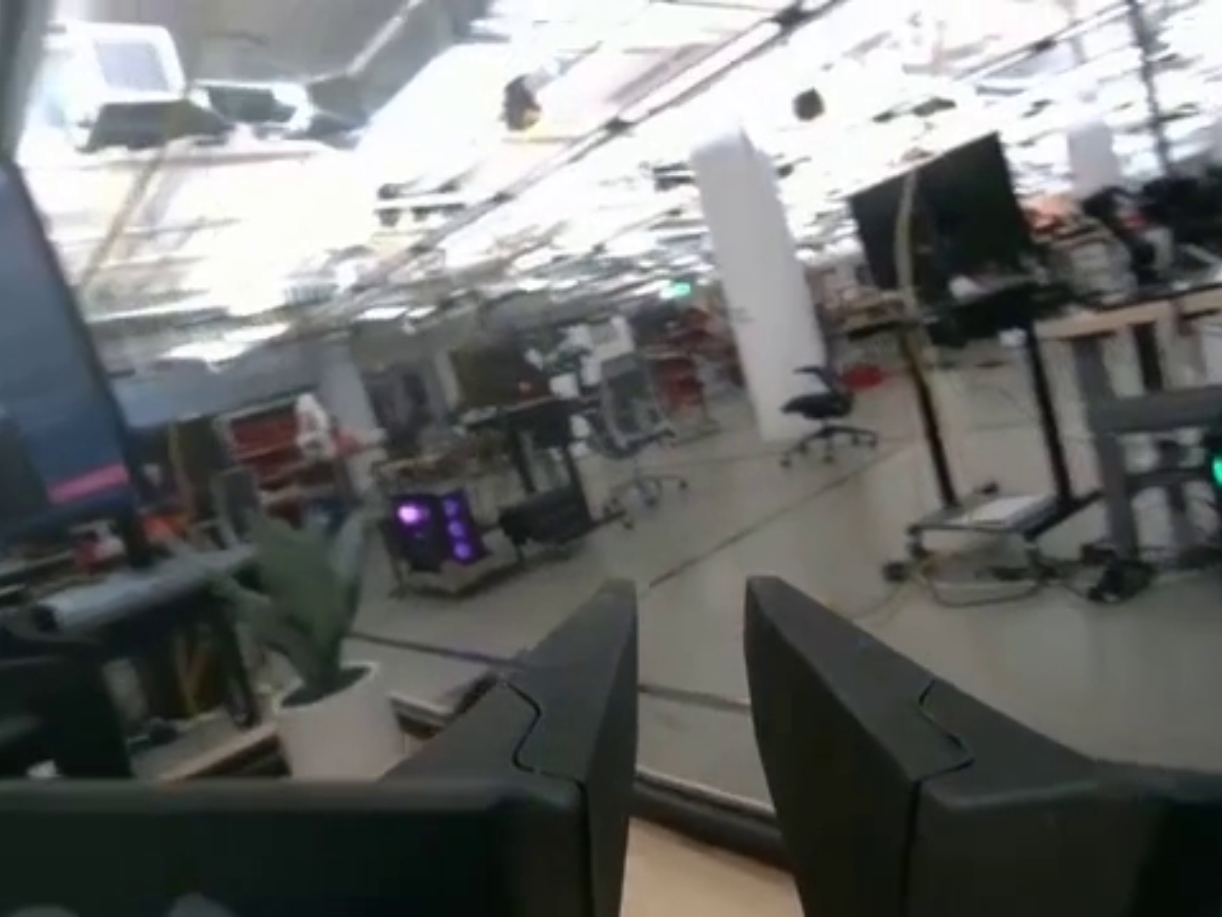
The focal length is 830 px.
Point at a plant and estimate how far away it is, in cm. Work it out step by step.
Pixel: (299, 615)
Edges: (221, 592), (357, 609)
Apparent span = sqrt((357 - 221)^2 + (609 - 592)^2) = 137 px
Physical span: about 11.7 cm
Depth = focal length * physical span / apparent span = 830 * 11.7 / 137 = 70.9 cm
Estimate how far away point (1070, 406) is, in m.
3.268
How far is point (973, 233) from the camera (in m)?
2.934
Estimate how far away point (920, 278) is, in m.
3.044
